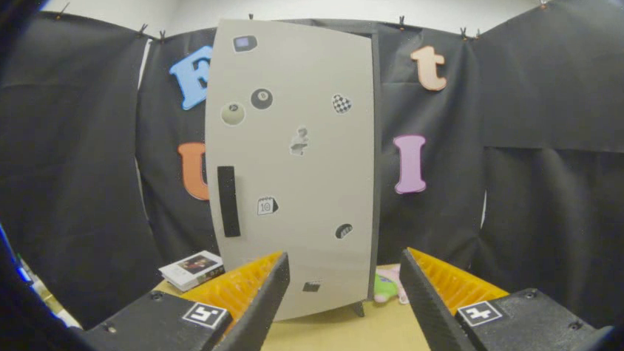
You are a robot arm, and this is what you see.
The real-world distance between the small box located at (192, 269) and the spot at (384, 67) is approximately 134.3 centimeters.
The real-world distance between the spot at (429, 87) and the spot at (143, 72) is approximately 154.3 centimeters.
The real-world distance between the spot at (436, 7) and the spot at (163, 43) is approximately 165.8 centimeters.
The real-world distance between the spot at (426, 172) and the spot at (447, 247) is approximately 54.1 centimeters.
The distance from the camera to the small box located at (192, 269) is 78.1 centimeters.
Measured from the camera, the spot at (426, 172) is 112.7 centimeters away.
